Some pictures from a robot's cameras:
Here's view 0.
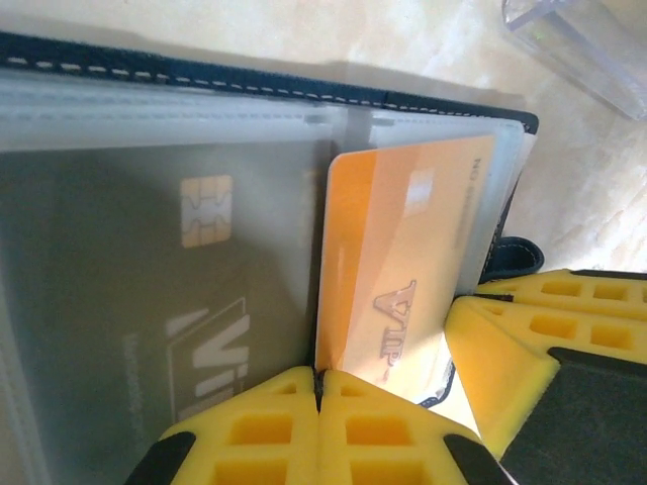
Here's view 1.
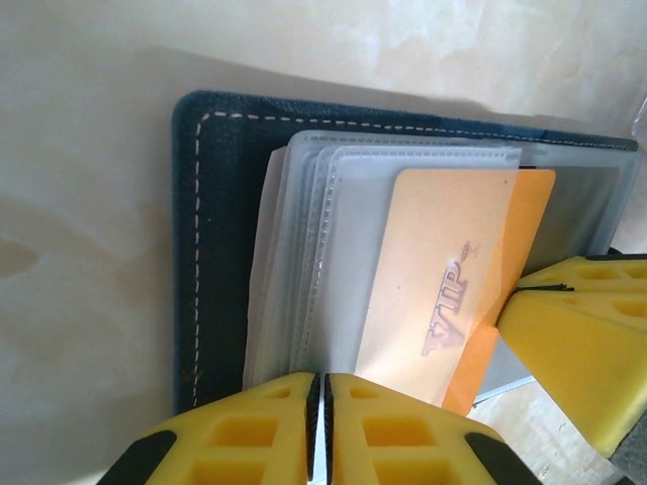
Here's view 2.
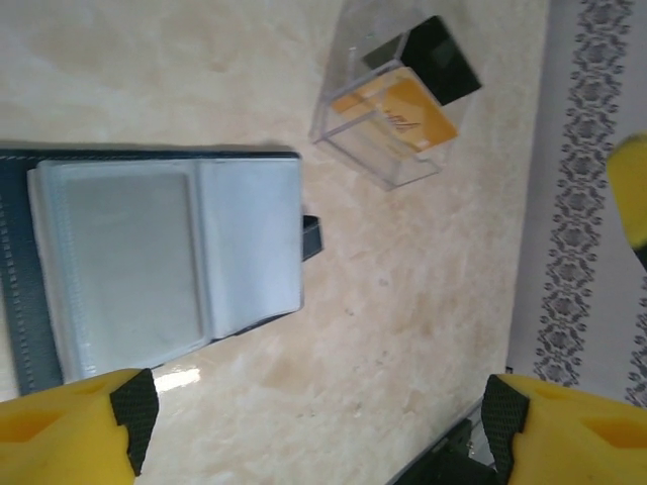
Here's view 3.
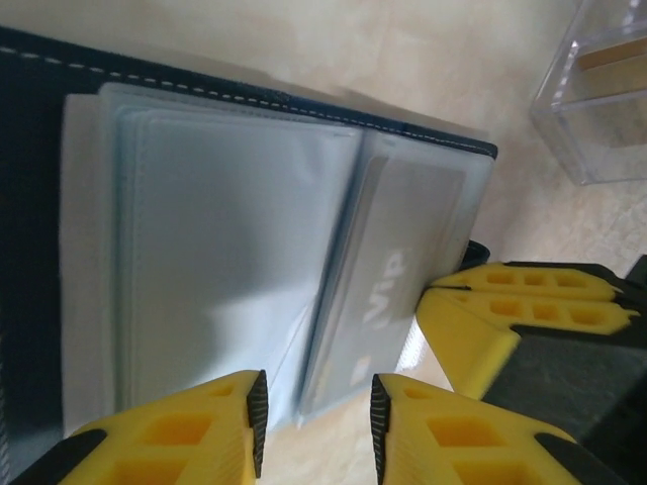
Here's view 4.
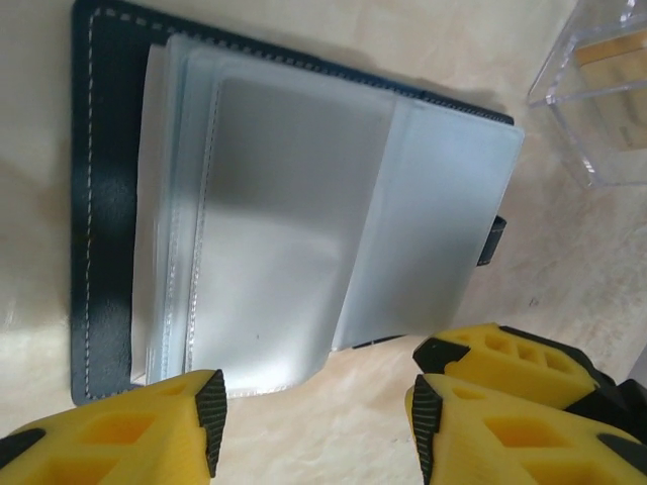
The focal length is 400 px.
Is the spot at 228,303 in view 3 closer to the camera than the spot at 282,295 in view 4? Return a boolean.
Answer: true
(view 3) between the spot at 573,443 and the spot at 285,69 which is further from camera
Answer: the spot at 285,69
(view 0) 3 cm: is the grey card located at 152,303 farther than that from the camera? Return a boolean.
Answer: true
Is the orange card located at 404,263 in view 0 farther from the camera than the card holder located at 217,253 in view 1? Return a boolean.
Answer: true
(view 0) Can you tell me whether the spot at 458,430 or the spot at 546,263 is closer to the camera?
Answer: the spot at 458,430
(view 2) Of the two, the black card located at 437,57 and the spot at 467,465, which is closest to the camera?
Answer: the black card located at 437,57
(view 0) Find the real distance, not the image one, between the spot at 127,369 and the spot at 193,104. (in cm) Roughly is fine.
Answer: 5 cm
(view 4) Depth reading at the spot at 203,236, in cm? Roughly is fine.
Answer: 10 cm
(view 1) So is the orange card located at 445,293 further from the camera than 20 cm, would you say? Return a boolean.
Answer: false
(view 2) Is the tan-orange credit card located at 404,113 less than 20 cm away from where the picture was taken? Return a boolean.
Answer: false
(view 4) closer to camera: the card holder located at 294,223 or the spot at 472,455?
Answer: the spot at 472,455
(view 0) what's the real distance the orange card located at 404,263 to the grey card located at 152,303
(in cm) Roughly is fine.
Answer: 6 cm
